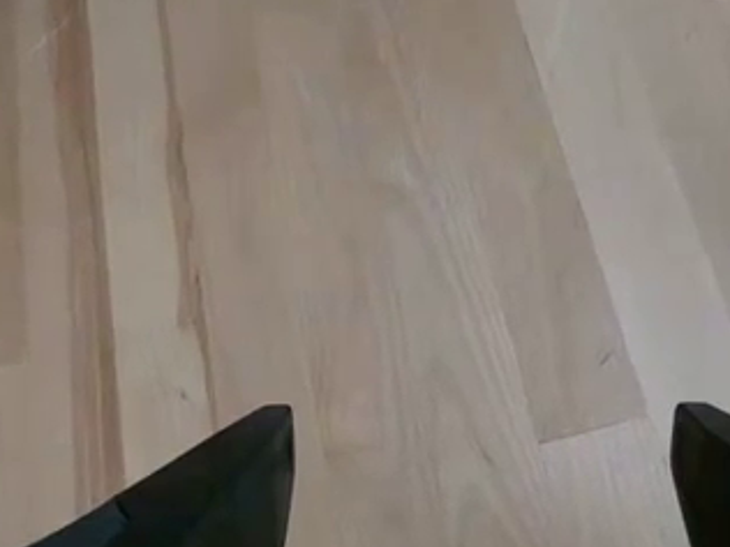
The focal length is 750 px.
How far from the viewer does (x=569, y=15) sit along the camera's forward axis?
380mm

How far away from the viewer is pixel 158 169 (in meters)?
0.40

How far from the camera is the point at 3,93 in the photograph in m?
0.44

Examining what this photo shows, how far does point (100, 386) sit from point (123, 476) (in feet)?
0.15

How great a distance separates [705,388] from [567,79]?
0.538 ft

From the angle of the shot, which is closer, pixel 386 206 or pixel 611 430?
pixel 611 430

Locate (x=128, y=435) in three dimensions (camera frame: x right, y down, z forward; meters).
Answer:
(-0.111, 0.076, 0.354)

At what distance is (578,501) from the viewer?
0.30 m

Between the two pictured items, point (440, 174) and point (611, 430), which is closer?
point (611, 430)

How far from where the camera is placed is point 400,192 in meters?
0.37

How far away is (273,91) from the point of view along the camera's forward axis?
0.40m

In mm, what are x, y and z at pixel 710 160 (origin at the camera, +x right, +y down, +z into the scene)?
(161, -53, 338)

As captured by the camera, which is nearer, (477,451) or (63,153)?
(477,451)

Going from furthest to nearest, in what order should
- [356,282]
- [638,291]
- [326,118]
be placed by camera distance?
[326,118]
[356,282]
[638,291]

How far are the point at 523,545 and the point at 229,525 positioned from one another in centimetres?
25.1

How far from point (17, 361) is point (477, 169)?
24.7cm

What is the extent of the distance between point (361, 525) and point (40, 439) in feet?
0.54

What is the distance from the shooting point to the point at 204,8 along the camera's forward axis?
1.411ft

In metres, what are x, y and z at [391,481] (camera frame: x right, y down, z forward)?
(0.012, 0.091, 0.321)

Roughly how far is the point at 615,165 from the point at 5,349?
1.031 feet

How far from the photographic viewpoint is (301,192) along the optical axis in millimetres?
377

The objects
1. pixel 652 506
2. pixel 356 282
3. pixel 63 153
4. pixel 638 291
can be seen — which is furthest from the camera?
pixel 63 153

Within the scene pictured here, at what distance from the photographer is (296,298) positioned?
0.36 m
